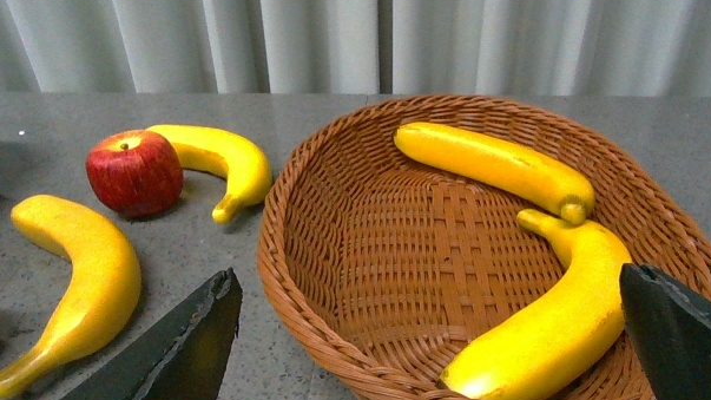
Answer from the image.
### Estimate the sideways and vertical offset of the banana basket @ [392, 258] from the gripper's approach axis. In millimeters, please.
right by 1, down by 146

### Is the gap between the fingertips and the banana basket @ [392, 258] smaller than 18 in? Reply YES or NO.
YES.

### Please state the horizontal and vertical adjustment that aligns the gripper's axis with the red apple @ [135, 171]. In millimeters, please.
left by 200, down by 111

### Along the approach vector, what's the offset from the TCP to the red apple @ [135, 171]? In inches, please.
9.6

